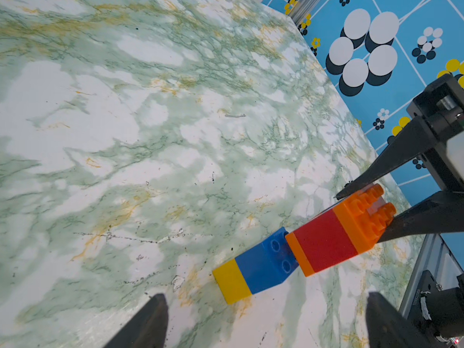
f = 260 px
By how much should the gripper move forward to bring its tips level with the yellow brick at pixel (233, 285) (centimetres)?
The approach depth from the fingertips to the yellow brick at pixel (233, 285) is about 9.4 centimetres.
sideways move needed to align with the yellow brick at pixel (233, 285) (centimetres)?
The left/right displacement of the yellow brick at pixel (233, 285) relative to the tool tip is 2.5 centimetres to the left.
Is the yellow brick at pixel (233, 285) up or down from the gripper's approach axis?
For pointing at the yellow brick at pixel (233, 285), the required vertical shift in the gripper frame is down.
